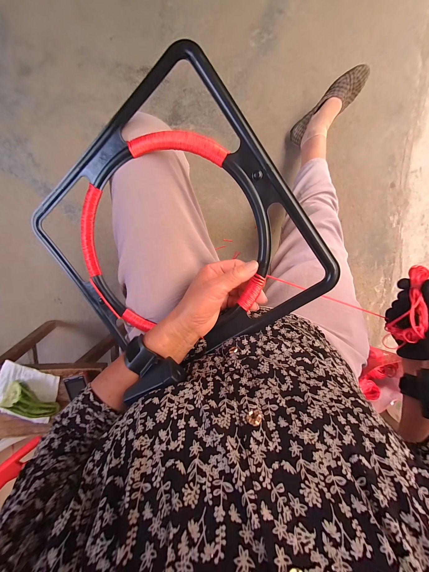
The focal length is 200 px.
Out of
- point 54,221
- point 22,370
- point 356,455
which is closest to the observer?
point 356,455

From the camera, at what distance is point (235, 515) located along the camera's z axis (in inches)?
5.05

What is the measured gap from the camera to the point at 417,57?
796 millimetres

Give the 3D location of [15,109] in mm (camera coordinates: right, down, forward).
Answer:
(-710, -631, 728)

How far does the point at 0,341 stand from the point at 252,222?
46.19 inches

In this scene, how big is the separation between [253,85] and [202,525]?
3.667 feet

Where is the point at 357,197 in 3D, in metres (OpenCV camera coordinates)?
(0.577, -0.358, 0.826)

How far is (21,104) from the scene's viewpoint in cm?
72.6

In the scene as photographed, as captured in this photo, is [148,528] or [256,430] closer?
[148,528]

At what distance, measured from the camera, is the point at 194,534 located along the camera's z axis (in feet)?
0.400

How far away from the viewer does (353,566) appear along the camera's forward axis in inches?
4.39

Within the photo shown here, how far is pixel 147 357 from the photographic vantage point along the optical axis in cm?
25.8

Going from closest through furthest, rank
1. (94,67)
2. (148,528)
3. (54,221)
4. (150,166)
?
(148,528) < (150,166) < (54,221) < (94,67)

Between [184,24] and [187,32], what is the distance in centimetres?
2.5

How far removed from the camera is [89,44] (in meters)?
0.708

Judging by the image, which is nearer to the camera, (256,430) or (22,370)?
(256,430)

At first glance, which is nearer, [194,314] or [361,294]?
[194,314]

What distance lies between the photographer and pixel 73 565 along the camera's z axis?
5.02 inches

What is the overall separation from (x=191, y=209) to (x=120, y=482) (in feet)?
1.022

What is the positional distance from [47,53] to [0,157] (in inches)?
15.76

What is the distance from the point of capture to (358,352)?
363mm

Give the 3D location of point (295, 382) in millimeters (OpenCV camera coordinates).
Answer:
(82, 98, 207)

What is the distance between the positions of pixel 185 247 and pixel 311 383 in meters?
0.235
